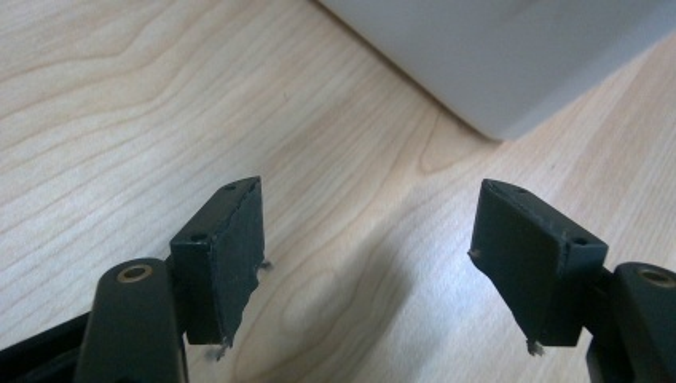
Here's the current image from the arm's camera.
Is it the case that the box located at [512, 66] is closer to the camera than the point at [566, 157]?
Yes.
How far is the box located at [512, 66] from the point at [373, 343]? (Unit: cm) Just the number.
10.4
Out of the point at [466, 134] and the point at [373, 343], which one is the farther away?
point at [466, 134]
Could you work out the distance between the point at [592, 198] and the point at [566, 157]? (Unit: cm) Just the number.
2.1
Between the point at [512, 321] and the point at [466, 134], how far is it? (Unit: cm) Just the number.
7.6
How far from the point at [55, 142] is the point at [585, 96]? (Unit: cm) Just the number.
22.8
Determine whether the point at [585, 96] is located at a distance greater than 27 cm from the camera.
No.
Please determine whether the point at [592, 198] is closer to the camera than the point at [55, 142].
No.
